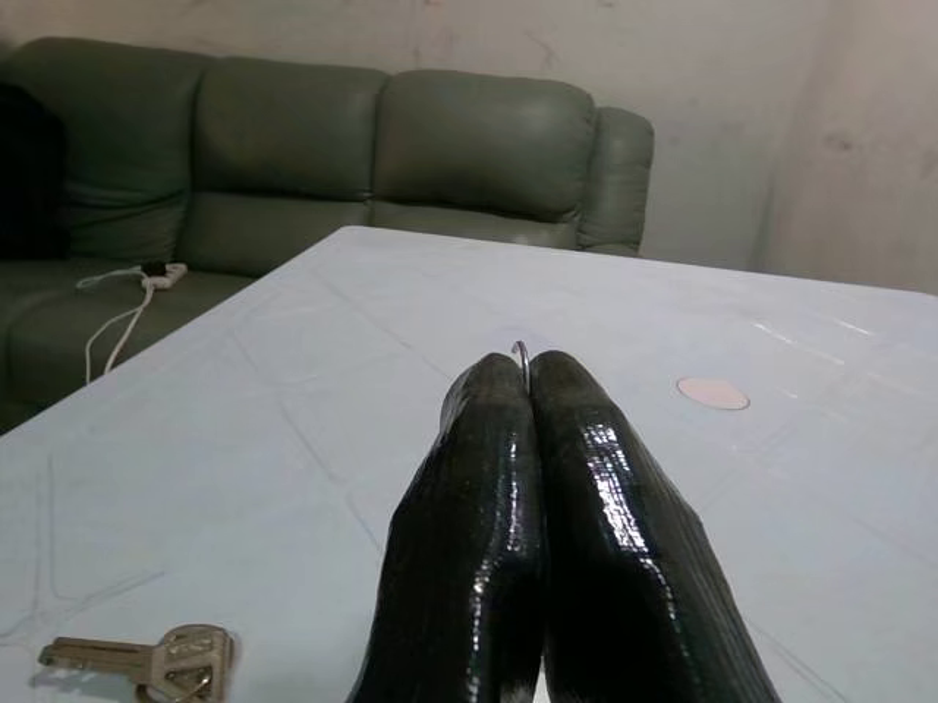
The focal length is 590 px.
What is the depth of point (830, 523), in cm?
27.8
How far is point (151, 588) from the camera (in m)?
0.20
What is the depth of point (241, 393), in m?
0.34
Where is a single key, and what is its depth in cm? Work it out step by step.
Location: (147, 661)
Edge pixels: (40, 663), (233, 663)
Apparent span = 233 - 40 = 193 px
Real span ~ 5.6 cm
Depth = focal length * real span / apparent span = 590 * 5.6 / 193 = 17.1 cm
